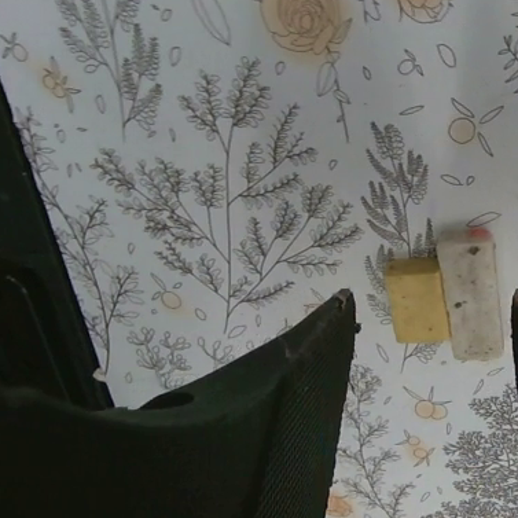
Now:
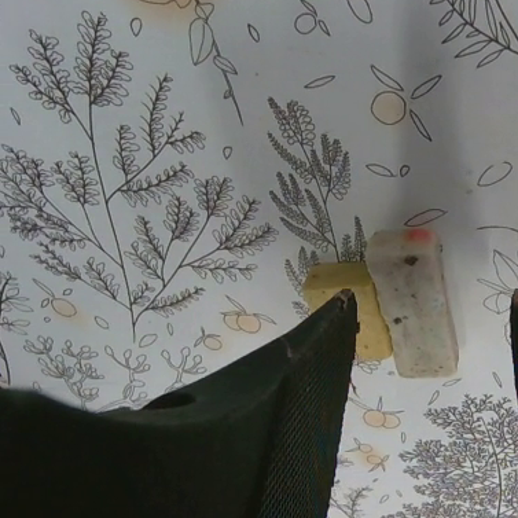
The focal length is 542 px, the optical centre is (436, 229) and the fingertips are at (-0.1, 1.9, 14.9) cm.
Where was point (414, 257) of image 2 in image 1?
[477, 247]
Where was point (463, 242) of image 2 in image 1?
[513, 240]
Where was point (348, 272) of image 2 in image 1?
[419, 265]
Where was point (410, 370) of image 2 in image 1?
[464, 352]
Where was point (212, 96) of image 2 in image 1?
[328, 120]
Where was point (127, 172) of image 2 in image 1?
[249, 180]
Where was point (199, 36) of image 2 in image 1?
[326, 75]
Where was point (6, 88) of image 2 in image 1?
[170, 113]
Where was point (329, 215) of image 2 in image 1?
[406, 216]
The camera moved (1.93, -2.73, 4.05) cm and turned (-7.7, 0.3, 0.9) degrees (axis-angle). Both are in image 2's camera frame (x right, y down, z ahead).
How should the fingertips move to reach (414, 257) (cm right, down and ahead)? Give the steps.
Match in image 1: (477, 247)
Lens distortion: small
With the camera's turn undone = (477, 247) rotated by (7.7, -0.3, -0.9) degrees = (474, 173)
Disparity in y = 173 - 257 = -84 px
Pixels from centre = 173 - 229 = -56 px
Depth = (focal length × move down - pixels from centre × move ahead) / disparity = (542 × (-2.73) - (-56) × 4.05) / (-84) = (-1479.66 - (-226.8)) / (-84) = -1252.86 / (-84) = 14.9 cm
Right of the camera = (x - centre x) × depth / focal length = (414 - 436) × 14.9 / 542 = -0.6 cm
Down from the camera = (y - centre y) × depth / focal length = (257 - 229) × 14.9 / 542 = 0.8 cm
From the fingertips = (right, down, depth) - fingertips = (-0.6, 0.8, 14.9) - (-0.1, 1.9, 14.9) = (-0.5, -1.1, 0.0) cm
Between the fingers? maybe
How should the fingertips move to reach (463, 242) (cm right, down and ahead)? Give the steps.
Match in image 1: (513, 240)
Lens distortion: small
With the camera's turn undone = (513, 240) rotated by (7.7, -0.3, -0.9) degrees = (510, 166)
Disparity in y = 166 - 242 = -76 px
Pixels from centre = 166 - 229 = -63 px
Depth = (focal length × move down - pixels from centre × move ahead) / disparity = (542 × (-2.73) - (-63) × 4.05) / (-76) = (-1479.66 - (-255.15)) / (-76) = -1224.51 / (-76) = 16.1 cm
Right of the camera = (x - centre x) × depth / focal length = (463 - 436) × 16.1 / 542 = 0.8 cm
Down from the camera = (y - centre y) × depth / focal length = (242 - 229) × 16.1 / 542 = 0.4 cm
From the fingertips = (right, down, depth) - fingertips = (0.8, 0.4, 16.1) - (-0.1, 1.9, 14.9) = (0.9, -1.5, 1.2) cm
Between the fingers? no
